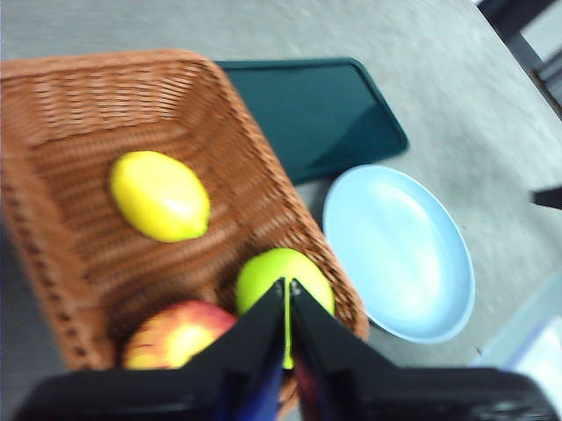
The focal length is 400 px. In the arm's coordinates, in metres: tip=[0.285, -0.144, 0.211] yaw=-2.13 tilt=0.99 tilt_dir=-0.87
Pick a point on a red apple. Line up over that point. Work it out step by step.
Red apple: at (171, 337)
Spot straight below the gripper: (170, 383)
Offset right in the image ≈ -0.014 m
Offset up in the image ≈ 0.013 m
Image right, in the arm's axes = (cos(yaw), sin(yaw)) = (cos(-2.13), sin(-2.13)) = (-0.531, -0.848)
Image up, in the arm's axes = (-sin(yaw), cos(yaw)) = (0.848, -0.531)
Move = offset right × image right + offset up × image up = -0.014 × (-0.531, -0.848) + 0.013 × (0.848, -0.531) = (0.018, 0.005) m
Target = tip + move = (0.285, -0.144) + (0.018, 0.005) = (0.303, -0.139) m
Distance to move = √(0.018² + 0.005²) = 0.019 m
Lined up before the move (within 0.02 m)? 0.019 < 0.02, so yes
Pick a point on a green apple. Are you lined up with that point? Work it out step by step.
Green apple: at (303, 267)
Spot straight below the gripper: (170, 383)
Offset right in the image ≈ 0.070 m
Offset up in the image ≈ 0.071 m
Image right, in the arm's axes = (cos(yaw), sin(yaw)) = (cos(-2.13), sin(-2.13)) = (-0.531, -0.848)
Image up, in the arm's axes = (-sin(yaw), cos(yaw)) = (0.848, -0.531)
Move = offset right × image right + offset up × image up = 0.070 × (-0.531, -0.848) + 0.071 × (0.848, -0.531) = (0.023, -0.097) m
Target = tip + move = (0.285, -0.144) + (0.023, -0.097) = (0.308, -0.241) m
Distance to move = √(0.023² + (-0.097)²) = 0.100 m
Lined up (within 0.02 m)? 0.100 ≥ 0.02, so no
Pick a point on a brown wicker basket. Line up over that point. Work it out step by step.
Brown wicker basket: at (53, 115)
Spot straight below the gripper: (170, 383)
Offset right in the image ≈ -0.122 m
Offset up in the image ≈ 0.177 m
Image right, in the arm's axes = (cos(yaw), sin(yaw)) = (cos(-2.13), sin(-2.13)) = (-0.531, -0.848)
Image up, in the arm's axes = (-sin(yaw), cos(yaw)) = (0.848, -0.531)
Move = offset right × image right + offset up × image up = -0.122 × (-0.531, -0.848) + 0.177 × (0.848, -0.531) = (0.215, 0.009) m
Target = tip + move = (0.285, -0.144) + (0.215, 0.009) = (0.500, -0.135) m
Distance to move = √(0.215² + 0.009²) = 0.215 m
Lined up before the move (within 0.02 m)? 0.215 ≥ 0.02, so no
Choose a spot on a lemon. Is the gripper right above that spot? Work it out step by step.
Lemon: at (160, 196)
Spot straight below the gripper: (170, 383)
Offset right in the image ≈ -0.036 m
Offset up in the image ≈ 0.111 m
Image right, in the arm's axes = (cos(yaw), sin(yaw)) = (cos(-2.13), sin(-2.13)) = (-0.531, -0.848)
Image up, in the arm's axes = (-sin(yaw), cos(yaw)) = (0.848, -0.531)
Move = offset right × image right + offset up × image up = -0.036 × (-0.531, -0.848) + 0.111 × (0.848, -0.531) = (0.113, -0.028) m
Target = tip + move = (0.285, -0.144) + (0.113, -0.028) = (0.398, -0.172) m
Distance to move = √(0.113² + (-0.028)²) = 0.116 m
Lined up (within 0.02 m)? 0.116 ≥ 0.02, so no
